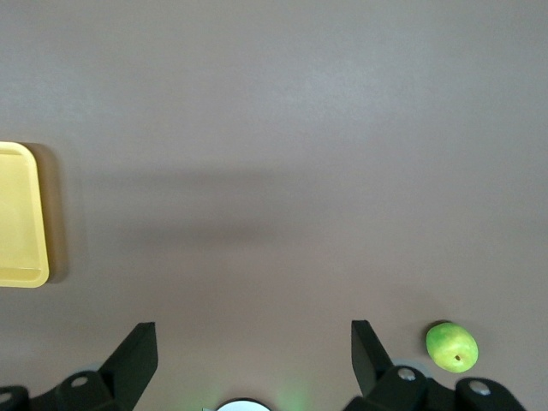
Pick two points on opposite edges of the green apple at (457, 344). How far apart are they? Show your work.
Real size ≈ 7.7 cm
Edges: (432, 357), (471, 337)
Size in the image = √((471 − 432)² + (357 − 337)²) = 44 px
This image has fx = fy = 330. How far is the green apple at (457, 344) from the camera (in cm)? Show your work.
Distance = focal length × real size / size in the image = 330 × 7.7 / 44 = 57.8 cm
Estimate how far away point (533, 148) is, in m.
0.547
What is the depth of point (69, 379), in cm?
10.4
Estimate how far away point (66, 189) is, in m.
0.594
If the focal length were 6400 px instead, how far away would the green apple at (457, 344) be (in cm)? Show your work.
Distance = focal length × real size / size in the image = 6400 × 7.7 / 44 = 1120.0 cm
